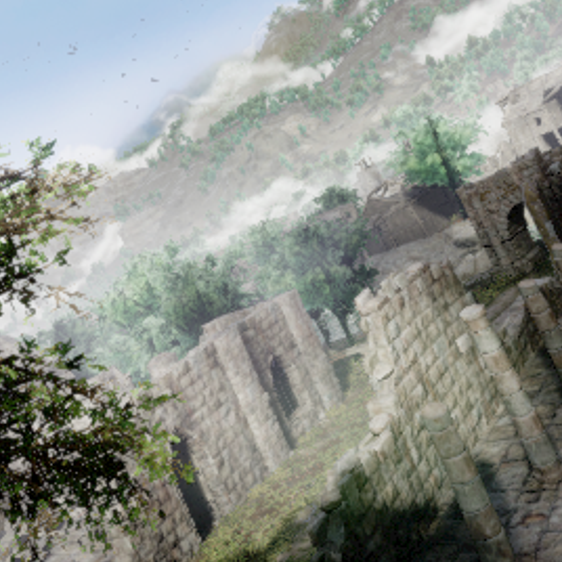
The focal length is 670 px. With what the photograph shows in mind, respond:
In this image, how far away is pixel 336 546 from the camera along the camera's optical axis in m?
14.4

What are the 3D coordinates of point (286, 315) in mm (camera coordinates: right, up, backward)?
(228, -1414, -33434)

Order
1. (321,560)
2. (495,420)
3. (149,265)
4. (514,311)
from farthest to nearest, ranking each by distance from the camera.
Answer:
(149,265) > (514,311) > (495,420) > (321,560)

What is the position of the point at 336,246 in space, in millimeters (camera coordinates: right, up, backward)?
(3327, 2329, -40911)

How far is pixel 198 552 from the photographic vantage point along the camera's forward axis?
2614cm

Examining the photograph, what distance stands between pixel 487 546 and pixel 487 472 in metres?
4.41

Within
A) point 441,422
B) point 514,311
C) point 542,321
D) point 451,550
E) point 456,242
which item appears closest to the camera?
point 441,422

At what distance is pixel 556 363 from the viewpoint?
18734 millimetres

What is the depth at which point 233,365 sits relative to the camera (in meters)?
29.7

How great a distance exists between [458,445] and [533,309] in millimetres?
6764

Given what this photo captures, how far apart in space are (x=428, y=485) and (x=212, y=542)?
11804 millimetres

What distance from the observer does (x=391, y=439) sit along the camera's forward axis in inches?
642

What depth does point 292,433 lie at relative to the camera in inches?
1253

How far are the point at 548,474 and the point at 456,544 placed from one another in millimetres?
2574

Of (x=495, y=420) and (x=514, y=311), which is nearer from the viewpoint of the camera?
(x=495, y=420)

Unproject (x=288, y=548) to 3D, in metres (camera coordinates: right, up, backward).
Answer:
(0.20, -8.07, -23.19)

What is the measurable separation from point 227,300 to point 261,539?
19.9 m

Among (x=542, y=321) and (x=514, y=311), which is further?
(x=514, y=311)

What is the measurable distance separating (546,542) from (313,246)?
27.3 meters

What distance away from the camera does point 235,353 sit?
1179 inches

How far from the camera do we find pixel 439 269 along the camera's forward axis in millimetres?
20275

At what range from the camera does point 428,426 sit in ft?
43.5
